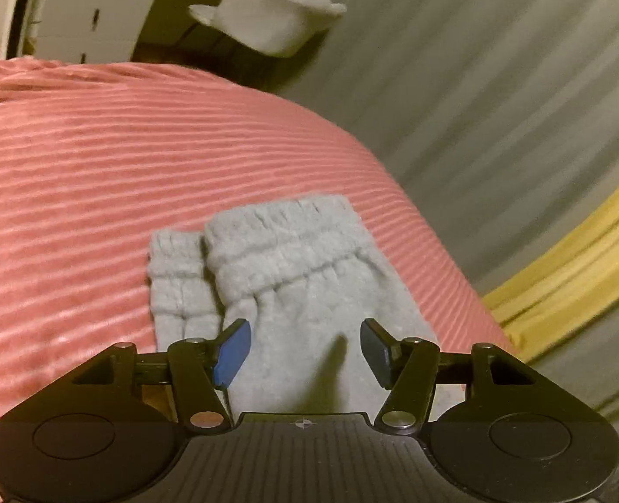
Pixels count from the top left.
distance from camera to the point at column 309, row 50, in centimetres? 131.1 centimetres
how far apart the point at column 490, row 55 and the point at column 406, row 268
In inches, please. 37.5 inches
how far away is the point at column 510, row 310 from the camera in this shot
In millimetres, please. 999 millimetres
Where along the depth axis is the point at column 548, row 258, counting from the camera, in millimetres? 900 millimetres
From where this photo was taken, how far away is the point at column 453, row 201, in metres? 1.059 metres
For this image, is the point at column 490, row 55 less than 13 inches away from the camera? nope
